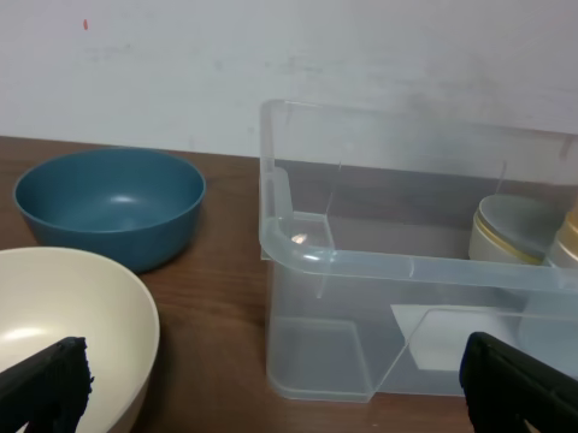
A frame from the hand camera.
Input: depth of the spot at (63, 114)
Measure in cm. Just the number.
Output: 55.0
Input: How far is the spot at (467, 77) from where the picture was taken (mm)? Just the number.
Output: 584
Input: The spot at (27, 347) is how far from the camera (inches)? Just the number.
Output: 10.3
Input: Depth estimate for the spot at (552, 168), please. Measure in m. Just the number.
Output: 0.474
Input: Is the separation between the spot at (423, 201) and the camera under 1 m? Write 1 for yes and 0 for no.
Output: 1
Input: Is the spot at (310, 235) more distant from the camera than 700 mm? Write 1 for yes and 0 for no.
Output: 0
